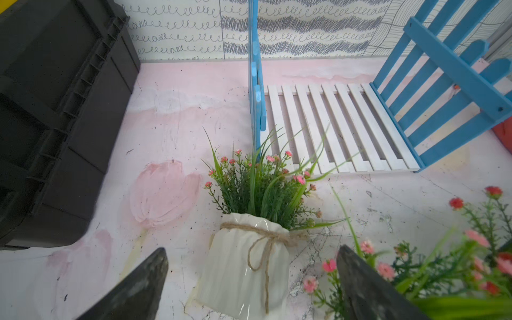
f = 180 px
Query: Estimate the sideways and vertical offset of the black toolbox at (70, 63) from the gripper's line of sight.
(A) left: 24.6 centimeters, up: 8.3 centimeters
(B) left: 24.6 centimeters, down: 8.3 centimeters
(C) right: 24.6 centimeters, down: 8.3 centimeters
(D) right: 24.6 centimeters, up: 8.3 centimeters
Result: (A)
